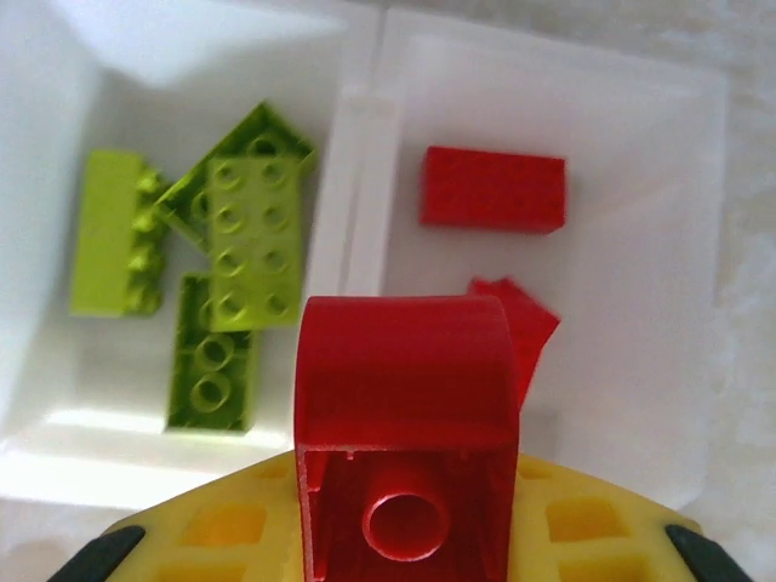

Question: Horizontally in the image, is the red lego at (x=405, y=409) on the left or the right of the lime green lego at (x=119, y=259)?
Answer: Right

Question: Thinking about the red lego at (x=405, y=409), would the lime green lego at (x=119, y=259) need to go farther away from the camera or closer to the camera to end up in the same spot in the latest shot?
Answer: Closer

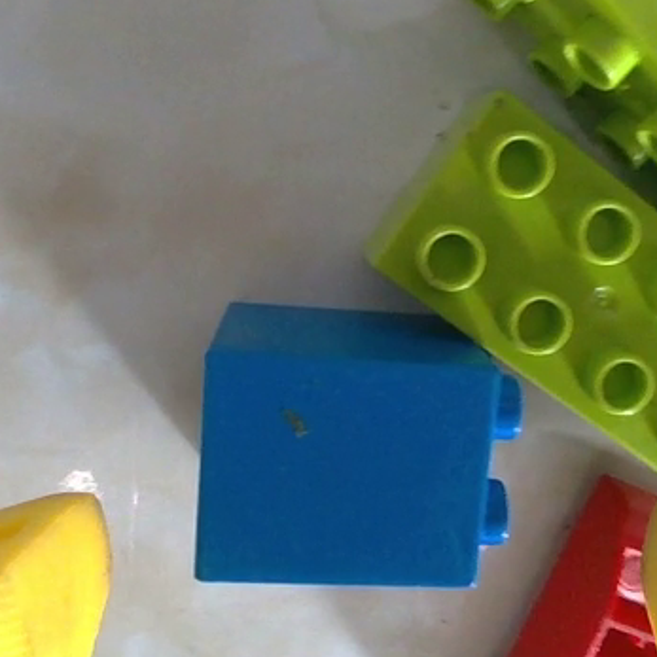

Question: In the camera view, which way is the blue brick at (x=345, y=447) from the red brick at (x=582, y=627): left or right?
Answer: Left

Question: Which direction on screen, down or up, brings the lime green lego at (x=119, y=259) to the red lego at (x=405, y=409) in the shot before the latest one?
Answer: Down

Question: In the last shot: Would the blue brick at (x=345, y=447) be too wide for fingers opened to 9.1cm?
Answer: No

